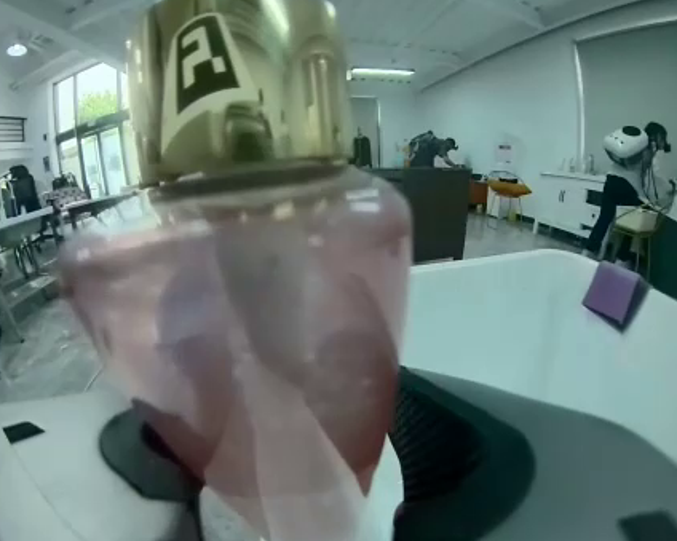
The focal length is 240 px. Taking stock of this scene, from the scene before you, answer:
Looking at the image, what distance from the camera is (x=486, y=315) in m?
0.45

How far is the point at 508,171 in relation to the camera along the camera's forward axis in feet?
11.36

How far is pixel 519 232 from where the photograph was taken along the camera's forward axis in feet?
9.42

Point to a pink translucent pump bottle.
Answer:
(253, 327)

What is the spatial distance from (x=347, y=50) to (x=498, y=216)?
3911 mm

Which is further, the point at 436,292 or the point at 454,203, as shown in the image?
the point at 454,203

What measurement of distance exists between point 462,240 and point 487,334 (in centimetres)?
119.2

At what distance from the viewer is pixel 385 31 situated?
8.918 feet

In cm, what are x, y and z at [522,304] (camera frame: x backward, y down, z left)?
(-46.9, 7.9, -40.1)

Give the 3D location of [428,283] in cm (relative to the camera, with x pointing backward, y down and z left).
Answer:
(-43.0, 2.4, -16.3)

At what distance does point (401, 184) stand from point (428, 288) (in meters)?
1.03

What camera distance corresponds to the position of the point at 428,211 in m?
1.37

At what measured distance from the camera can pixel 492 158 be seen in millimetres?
3732

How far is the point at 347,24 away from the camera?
8.179ft

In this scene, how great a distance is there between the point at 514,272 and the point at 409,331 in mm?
274

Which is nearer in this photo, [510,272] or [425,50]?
[510,272]

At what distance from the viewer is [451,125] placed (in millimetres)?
4524
